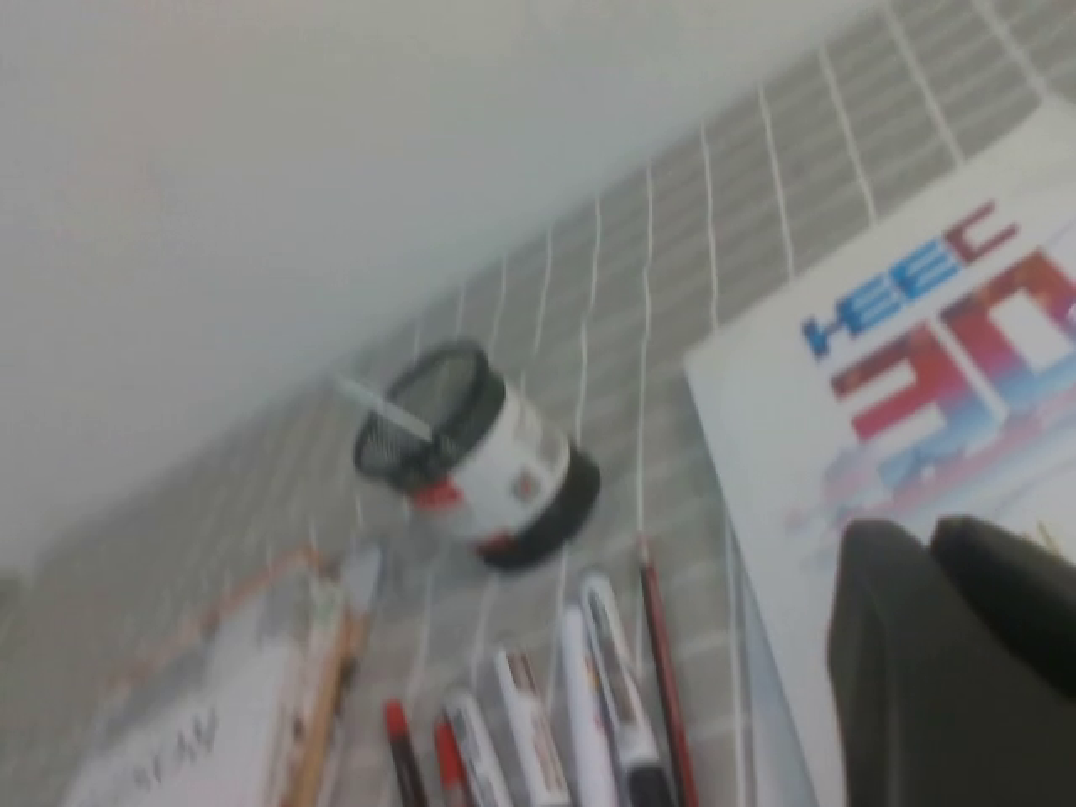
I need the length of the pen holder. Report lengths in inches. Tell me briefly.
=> Along its longest axis, the pen holder measures 4.9in.
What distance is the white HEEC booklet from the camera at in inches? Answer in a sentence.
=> In camera coordinates, the white HEEC booklet has a depth of 15.5in.
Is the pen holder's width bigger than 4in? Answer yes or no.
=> No.
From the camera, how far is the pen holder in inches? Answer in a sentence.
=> Along the camera's viewing axis, the pen holder is 19.4in out.
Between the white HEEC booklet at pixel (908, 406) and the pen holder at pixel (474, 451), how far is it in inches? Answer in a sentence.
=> The white HEEC booklet lies at a distance from the pen holder of about 7.9in.
